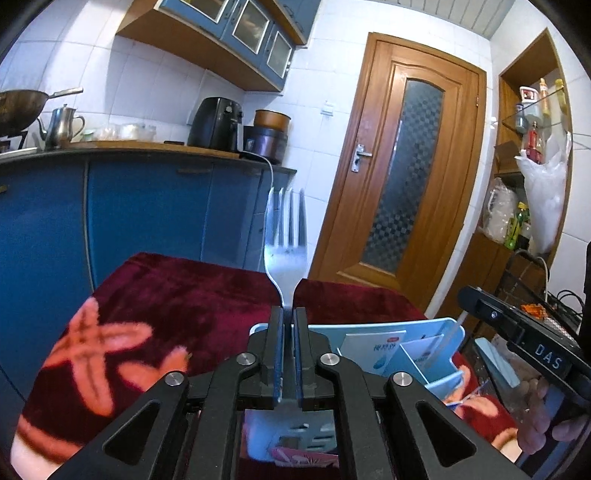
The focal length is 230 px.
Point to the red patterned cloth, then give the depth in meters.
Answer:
[190, 296], 0.296 meters

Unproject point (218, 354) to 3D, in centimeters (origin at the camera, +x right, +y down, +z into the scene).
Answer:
(-8.3, 12.2, 21.7)

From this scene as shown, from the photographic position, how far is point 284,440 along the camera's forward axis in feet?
0.33

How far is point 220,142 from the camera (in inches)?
38.52

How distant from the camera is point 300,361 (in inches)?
2.99

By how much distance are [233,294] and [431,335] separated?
0.27 meters

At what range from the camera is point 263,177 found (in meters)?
1.13

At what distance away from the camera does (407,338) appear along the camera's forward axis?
0.17 meters

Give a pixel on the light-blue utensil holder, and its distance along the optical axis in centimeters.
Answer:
(438,334), 18.1 centimeters

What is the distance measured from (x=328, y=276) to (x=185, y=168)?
45.54 inches

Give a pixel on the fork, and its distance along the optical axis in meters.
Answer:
[286, 240], 0.139 meters

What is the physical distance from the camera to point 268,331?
9.7cm

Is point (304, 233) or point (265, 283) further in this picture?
point (265, 283)

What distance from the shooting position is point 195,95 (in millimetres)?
1043

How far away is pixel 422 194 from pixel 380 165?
0.31 m

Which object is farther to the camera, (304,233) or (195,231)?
(195,231)

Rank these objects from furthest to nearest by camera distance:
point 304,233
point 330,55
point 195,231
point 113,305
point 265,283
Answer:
point 330,55 → point 195,231 → point 265,283 → point 113,305 → point 304,233

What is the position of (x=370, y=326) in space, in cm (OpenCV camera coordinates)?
(5.6, 6.3, 15.7)

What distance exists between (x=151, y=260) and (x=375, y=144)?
132.1 centimetres

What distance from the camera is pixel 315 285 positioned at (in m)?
0.43
